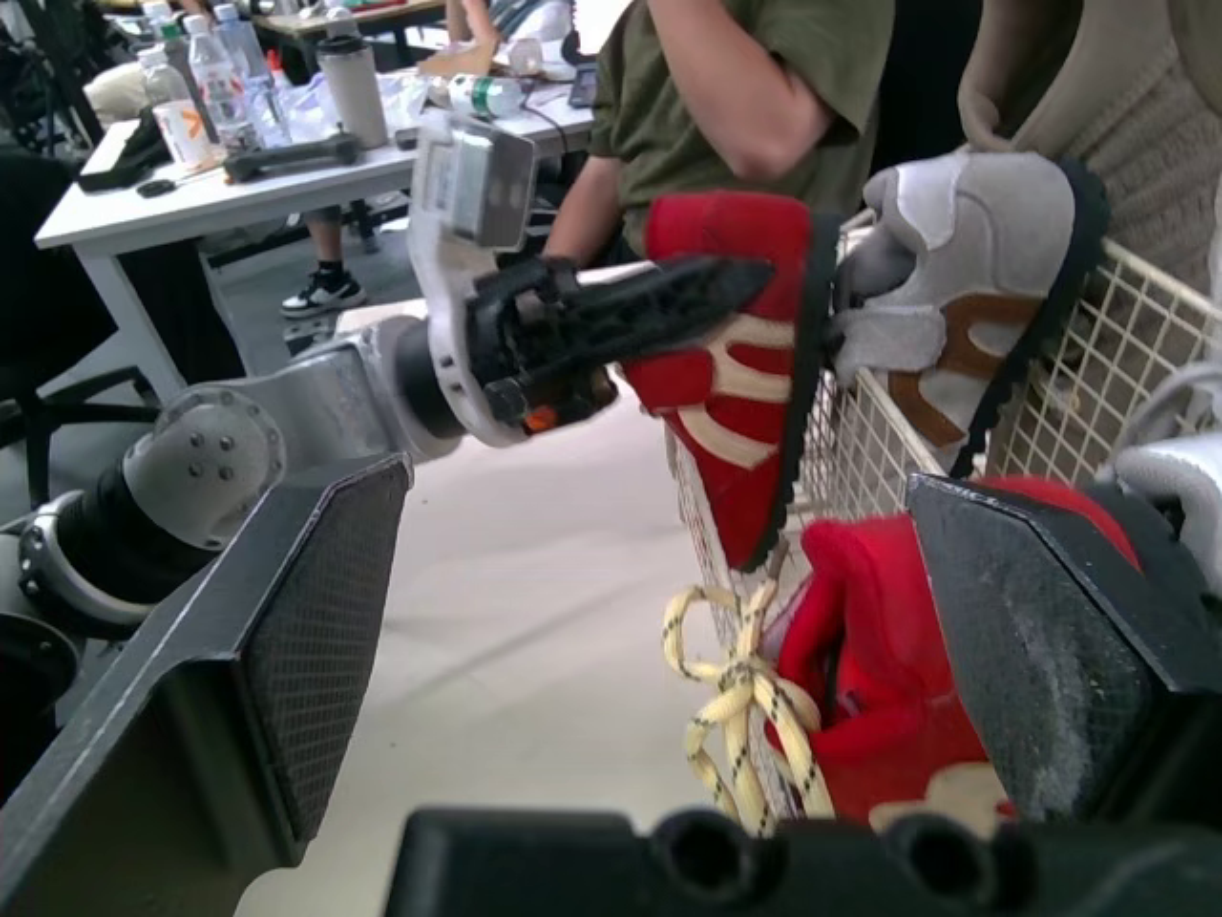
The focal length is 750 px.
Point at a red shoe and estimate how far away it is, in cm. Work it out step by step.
Position in the image: (736, 396)
Edge pixels: (631, 362), (814, 392)
Size in pixels = √((814 - 631)² + (392 - 362)²) = 185 px
Physical size ≈ 6.9 cm
Distance from the camera = focal length × physical size / size in pixels = 750 × 6.9 / 185 = 28.0 cm
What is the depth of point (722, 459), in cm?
29.2
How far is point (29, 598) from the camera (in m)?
0.270
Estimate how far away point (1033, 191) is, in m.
0.228
